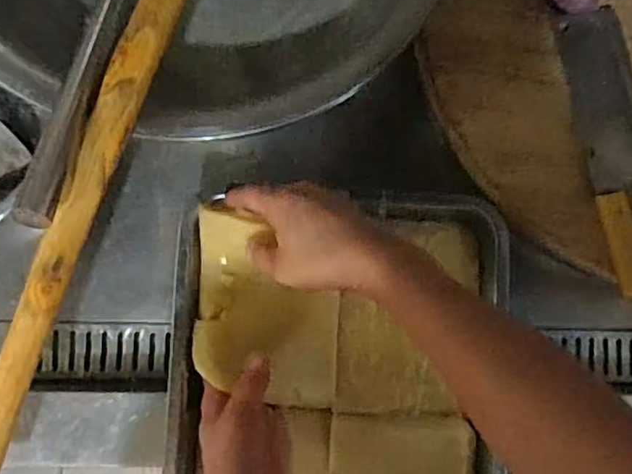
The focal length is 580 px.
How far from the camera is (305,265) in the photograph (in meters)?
0.413

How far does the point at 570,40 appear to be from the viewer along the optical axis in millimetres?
542

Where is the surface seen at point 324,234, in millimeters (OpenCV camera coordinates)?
(7, -1, 411)

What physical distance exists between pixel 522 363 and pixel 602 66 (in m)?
0.340

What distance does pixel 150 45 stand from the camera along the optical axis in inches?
17.33

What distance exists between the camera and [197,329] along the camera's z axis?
0.485 meters

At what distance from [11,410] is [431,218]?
36.1cm

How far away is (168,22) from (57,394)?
0.333 meters

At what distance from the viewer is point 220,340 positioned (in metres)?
0.480

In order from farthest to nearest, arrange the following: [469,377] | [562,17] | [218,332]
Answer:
[562,17] > [218,332] > [469,377]

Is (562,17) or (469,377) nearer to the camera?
(469,377)

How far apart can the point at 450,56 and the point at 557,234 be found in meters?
0.193

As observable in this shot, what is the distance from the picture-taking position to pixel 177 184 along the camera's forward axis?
59.3cm

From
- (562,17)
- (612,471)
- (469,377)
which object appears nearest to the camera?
(612,471)

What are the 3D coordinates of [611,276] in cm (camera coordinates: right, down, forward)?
(26.9, 3.6, 51.0)

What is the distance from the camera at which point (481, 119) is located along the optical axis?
0.530 m

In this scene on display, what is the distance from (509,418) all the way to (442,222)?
0.718 ft

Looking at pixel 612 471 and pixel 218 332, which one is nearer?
pixel 612 471

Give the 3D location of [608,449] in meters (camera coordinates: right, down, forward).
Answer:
(0.158, 0.115, 0.302)

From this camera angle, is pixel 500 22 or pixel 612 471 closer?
pixel 612 471

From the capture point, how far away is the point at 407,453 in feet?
1.655

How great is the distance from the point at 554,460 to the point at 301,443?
0.803 feet

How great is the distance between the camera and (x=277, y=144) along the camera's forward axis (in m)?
0.602
